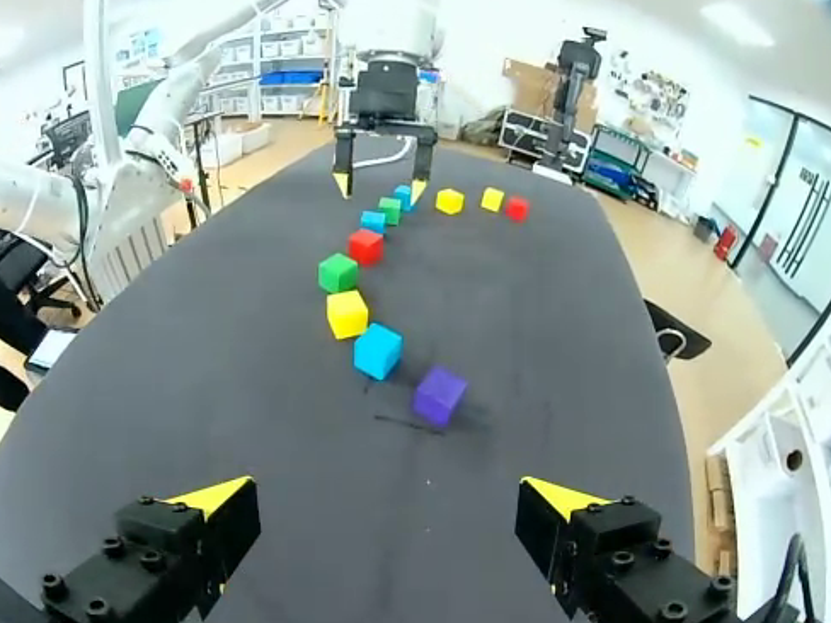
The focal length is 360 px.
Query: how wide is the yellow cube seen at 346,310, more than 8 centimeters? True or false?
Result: False
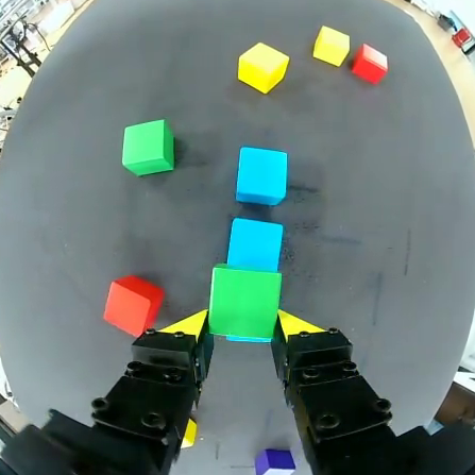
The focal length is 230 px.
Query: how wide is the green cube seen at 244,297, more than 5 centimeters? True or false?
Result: False
